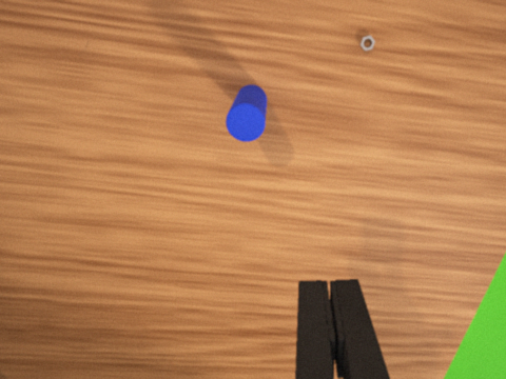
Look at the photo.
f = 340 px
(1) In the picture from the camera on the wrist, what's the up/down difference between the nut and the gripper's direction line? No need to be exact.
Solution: Up: 7 centimetres
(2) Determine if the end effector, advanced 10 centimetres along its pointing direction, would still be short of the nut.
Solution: Yes
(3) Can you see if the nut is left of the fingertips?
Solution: No
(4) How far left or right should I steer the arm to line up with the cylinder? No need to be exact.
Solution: Left: 4 centimetres
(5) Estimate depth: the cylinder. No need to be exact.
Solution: 21 centimetres
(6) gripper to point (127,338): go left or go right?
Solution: Left
